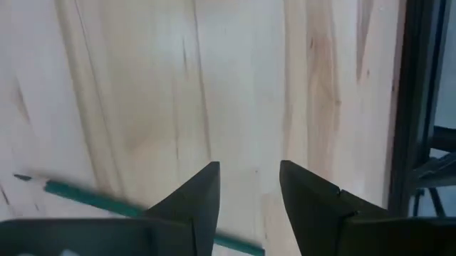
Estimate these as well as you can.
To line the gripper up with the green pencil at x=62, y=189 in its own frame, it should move 4.3 inches to the left and 1.0 inches down.
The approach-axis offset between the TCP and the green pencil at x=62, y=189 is 0.7 inches.
